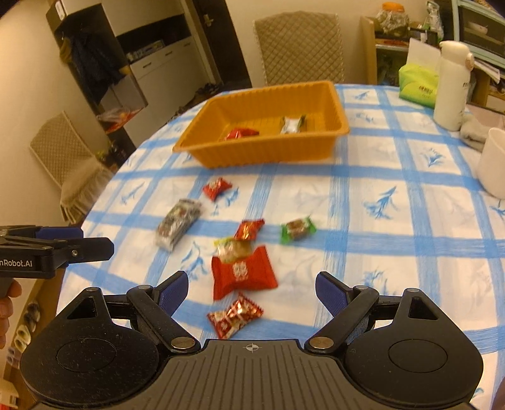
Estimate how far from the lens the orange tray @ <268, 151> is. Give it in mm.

352 mm

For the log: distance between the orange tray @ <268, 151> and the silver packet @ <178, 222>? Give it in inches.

6.7 in

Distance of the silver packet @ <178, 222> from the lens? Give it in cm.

31.8 cm

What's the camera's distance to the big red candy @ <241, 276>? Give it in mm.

237 mm

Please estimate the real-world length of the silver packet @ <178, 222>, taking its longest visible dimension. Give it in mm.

86 mm

